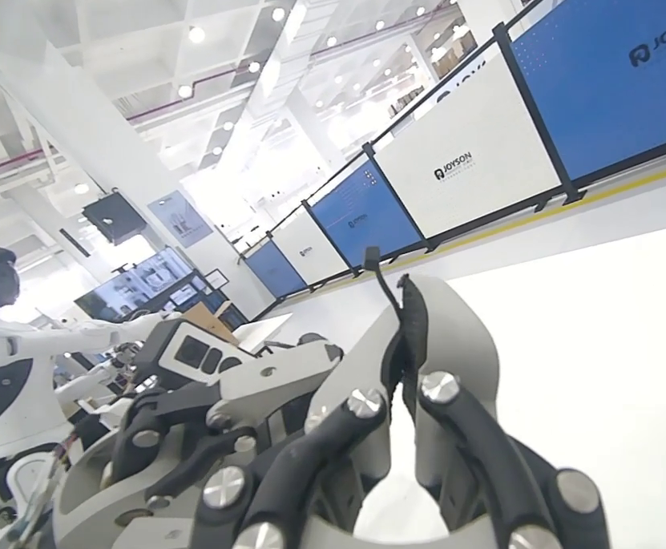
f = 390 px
distance camera the point at (279, 193)
Give it in m. A rough figure will do. Just the number. -> 6.5
distance camera the point at (13, 383)
Give it in m. A rough figure will do. Just the number. -> 1.5
distance camera the point at (650, 56)
Give it in m. A rough figure will do. Just the number. -> 1.6
distance camera the point at (334, 320)
Give it in m. A rough figure will do. Just the number. -> 3.3
